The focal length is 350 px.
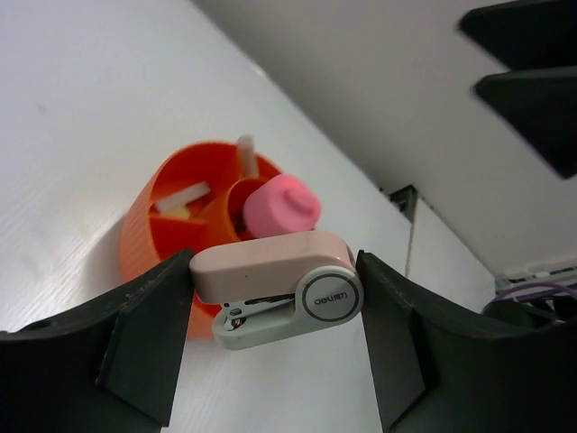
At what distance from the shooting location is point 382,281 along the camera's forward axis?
109 millimetres

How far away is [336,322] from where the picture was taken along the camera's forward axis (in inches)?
5.19

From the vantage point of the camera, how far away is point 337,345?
16.04 inches

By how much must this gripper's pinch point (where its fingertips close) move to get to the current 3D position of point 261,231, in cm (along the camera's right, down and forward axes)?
(-1.2, -0.9, 7.5)

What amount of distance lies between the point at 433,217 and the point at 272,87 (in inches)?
15.03

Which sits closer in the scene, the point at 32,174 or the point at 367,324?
the point at 367,324

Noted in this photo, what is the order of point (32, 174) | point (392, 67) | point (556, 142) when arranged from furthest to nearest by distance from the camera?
point (392, 67)
point (32, 174)
point (556, 142)

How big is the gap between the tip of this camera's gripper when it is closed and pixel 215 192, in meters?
0.178

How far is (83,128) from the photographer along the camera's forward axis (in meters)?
0.310

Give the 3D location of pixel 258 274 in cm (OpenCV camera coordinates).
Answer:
(-1.2, 2.1, 12.9)

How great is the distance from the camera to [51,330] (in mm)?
70

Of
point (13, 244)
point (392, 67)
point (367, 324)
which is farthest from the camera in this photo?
point (392, 67)

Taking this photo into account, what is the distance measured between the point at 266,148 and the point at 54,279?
0.915 feet

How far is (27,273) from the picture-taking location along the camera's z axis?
0.246 m

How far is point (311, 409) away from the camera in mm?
353

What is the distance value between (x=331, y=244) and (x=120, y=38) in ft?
1.212

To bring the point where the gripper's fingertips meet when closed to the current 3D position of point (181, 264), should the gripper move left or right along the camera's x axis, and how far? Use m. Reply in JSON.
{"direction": "left", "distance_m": 0.034}

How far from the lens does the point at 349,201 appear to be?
1.734 feet

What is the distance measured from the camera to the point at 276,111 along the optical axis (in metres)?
0.499

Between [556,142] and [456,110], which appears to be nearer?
[556,142]

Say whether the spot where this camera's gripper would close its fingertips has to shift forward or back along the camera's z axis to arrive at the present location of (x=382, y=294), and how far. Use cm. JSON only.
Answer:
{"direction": "back", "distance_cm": 4.1}

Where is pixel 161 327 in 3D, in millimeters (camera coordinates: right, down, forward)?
(-41, 34, 110)

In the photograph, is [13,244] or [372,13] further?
[372,13]

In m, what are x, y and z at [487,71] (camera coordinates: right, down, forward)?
(0.269, -0.200, 0.482)

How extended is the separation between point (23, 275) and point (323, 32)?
0.468m

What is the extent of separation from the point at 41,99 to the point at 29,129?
32mm

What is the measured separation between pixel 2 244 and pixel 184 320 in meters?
0.197
